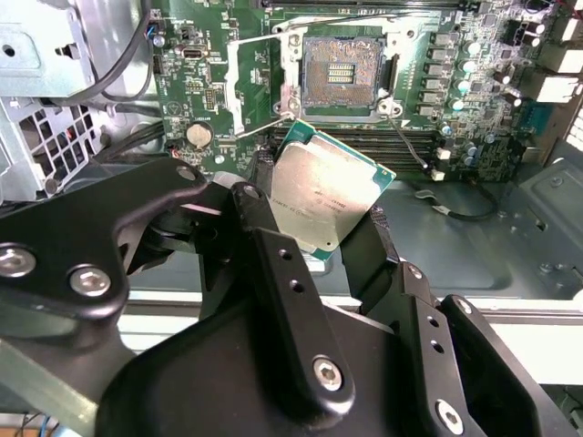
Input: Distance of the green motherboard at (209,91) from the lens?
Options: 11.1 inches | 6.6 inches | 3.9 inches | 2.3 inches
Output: 11.1 inches
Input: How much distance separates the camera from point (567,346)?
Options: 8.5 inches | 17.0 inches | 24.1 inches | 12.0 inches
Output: 8.5 inches
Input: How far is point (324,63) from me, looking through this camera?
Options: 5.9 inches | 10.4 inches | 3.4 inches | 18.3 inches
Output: 10.4 inches
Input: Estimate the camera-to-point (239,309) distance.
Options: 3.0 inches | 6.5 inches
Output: 3.0 inches
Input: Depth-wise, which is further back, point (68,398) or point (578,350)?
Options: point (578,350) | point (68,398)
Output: point (578,350)
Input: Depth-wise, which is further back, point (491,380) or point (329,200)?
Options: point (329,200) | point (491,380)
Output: point (329,200)
